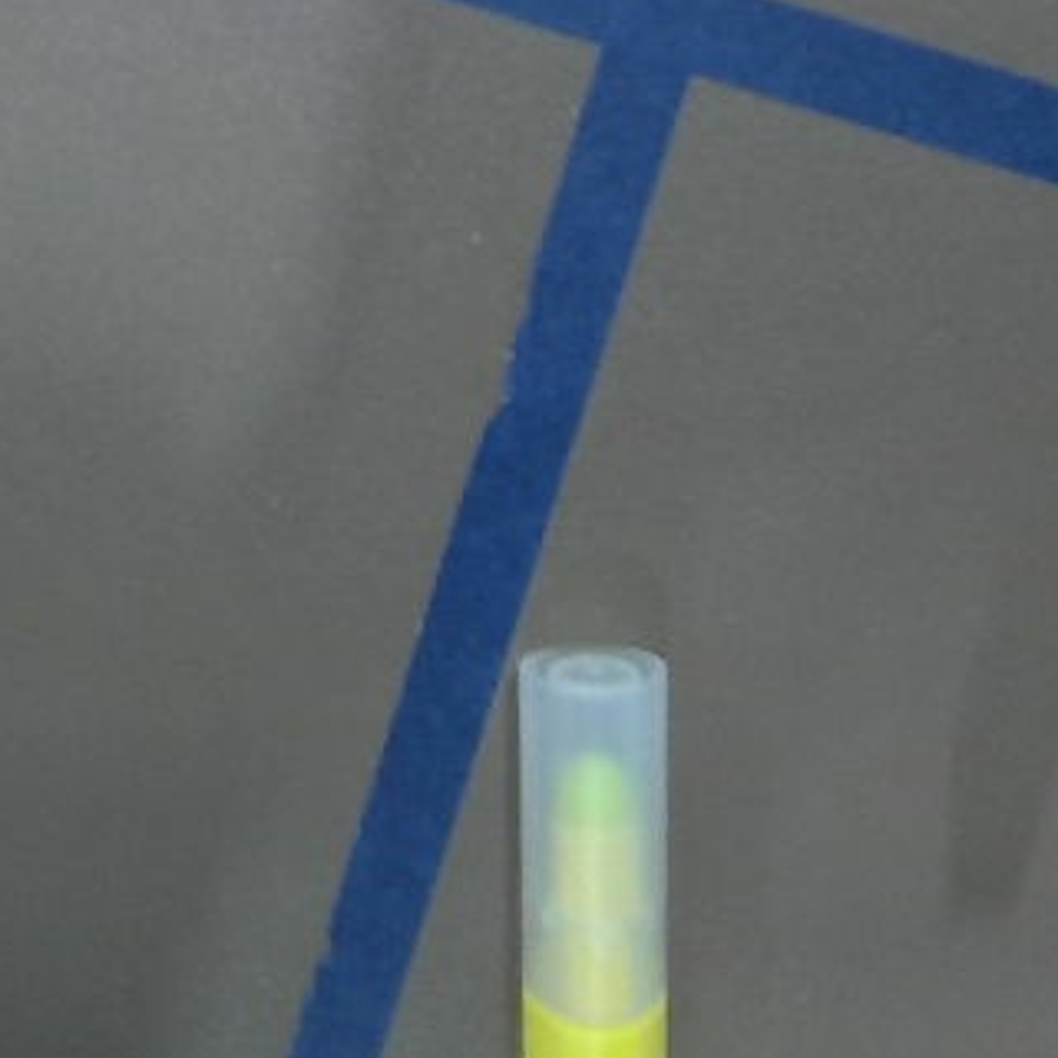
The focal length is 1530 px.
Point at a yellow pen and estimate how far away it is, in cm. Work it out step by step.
Location: (590, 699)
Opposite edges: (524, 876), (662, 876)
Size in the image = 662 - 524 = 138 px
Actual size ≈ 1.5 cm
Depth = focal length · actual size / size in the image = 1530 · 1.5 / 138 = 16.6 cm
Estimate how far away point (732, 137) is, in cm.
16.6
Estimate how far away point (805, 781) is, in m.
0.173
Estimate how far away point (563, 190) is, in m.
0.166
